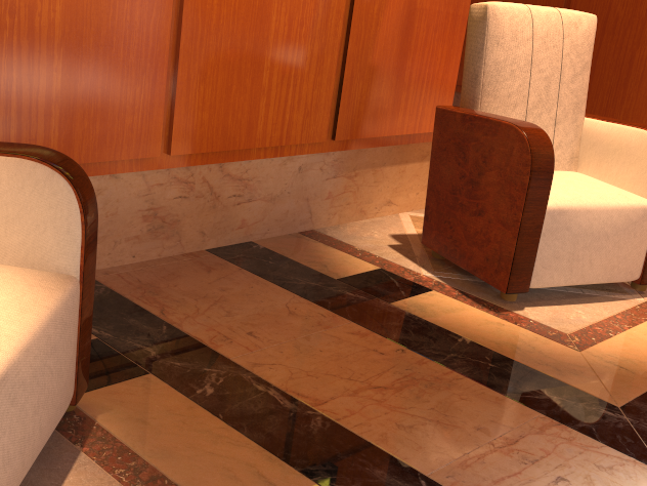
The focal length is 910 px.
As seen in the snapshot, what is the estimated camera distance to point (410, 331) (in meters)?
2.78

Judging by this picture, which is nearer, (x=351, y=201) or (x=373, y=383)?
(x=373, y=383)

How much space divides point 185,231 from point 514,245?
111 cm

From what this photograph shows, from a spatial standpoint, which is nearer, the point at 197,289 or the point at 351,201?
the point at 197,289

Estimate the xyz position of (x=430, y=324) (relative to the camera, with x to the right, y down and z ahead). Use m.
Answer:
(0.33, 0.25, 2.85)

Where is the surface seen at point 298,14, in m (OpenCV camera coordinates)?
(-0.09, -0.80, 3.16)

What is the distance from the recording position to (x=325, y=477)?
1953 millimetres

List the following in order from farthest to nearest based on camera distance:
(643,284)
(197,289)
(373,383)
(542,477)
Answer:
(643,284) → (197,289) → (373,383) → (542,477)

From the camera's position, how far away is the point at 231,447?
2.01 meters

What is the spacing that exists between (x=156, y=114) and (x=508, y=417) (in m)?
1.40

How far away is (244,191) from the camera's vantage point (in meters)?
3.28

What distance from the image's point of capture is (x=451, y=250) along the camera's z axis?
333 centimetres

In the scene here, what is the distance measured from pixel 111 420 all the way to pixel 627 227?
2.01 meters

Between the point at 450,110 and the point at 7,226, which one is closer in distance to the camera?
the point at 7,226

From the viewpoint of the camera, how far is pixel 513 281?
3.08 m

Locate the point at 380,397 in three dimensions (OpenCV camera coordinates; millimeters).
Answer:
(145, 394, 2340)

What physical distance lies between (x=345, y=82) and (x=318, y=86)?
15 centimetres

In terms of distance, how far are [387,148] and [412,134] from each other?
0.15m

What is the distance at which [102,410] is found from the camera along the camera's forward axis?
2080mm

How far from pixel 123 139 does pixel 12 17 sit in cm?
53

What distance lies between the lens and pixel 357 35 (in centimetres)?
342

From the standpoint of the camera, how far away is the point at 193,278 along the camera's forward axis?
2.95 meters

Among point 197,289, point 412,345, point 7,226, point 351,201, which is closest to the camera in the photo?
point 7,226
